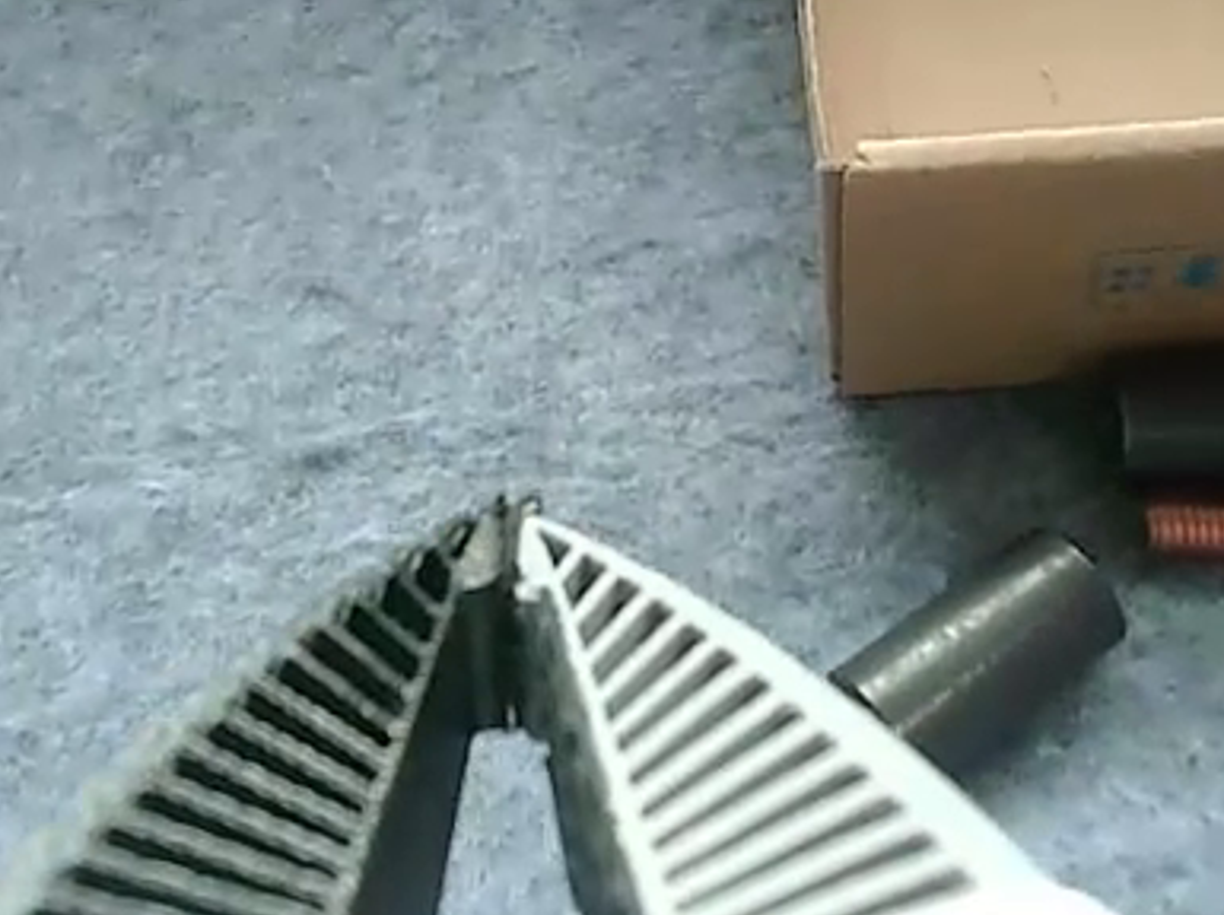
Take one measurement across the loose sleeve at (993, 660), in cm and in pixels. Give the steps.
Physical size ≈ 1.7 cm
Opposite edges: (946, 596), (1032, 714)
Size in the image = √((1032 − 946)² + (714 − 596)²) = 146 px
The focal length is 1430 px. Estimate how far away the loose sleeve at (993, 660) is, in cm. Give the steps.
Distance = focal length × physical size ÷ size in the image = 1430 × 1.7 ÷ 146 = 16.7 cm
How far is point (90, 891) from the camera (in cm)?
8.2
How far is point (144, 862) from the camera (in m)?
0.08
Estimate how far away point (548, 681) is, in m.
0.11
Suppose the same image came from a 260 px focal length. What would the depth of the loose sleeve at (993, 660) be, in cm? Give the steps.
Distance = focal length × physical size ÷ size in the image = 260 × 1.7 ÷ 146 = 3.0 cm
